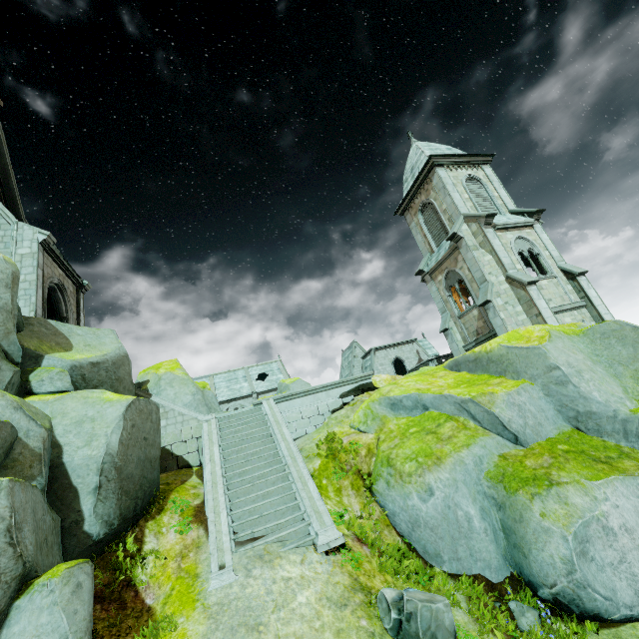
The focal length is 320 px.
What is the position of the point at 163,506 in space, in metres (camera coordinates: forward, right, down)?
(9.20, -4.50, 5.39)

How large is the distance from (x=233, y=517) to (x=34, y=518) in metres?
4.67

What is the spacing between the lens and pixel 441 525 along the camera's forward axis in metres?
8.45

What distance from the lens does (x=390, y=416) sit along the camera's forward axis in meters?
12.6

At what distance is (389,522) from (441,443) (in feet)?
9.19

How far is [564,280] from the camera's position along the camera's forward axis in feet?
63.7

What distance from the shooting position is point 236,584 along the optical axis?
277 inches

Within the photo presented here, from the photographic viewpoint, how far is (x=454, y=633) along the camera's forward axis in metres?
5.85

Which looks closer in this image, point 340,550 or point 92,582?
point 92,582

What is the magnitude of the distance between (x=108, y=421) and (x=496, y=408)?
1128cm

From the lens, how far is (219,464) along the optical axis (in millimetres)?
10750

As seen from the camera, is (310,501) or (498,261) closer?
(310,501)

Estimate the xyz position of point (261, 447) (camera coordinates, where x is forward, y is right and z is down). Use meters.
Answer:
(11.63, -2.13, 4.67)

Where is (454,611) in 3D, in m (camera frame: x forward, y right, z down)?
(7.25, 3.07, 6.63)

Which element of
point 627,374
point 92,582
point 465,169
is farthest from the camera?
point 465,169

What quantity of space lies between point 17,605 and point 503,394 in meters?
12.3

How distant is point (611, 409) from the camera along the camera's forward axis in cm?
951

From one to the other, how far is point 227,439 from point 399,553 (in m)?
7.08

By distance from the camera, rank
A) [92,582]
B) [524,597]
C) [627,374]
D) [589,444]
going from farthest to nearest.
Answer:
[627,374], [589,444], [524,597], [92,582]

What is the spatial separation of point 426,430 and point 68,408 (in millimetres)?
10610

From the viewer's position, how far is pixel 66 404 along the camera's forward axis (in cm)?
829

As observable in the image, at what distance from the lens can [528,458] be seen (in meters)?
9.12
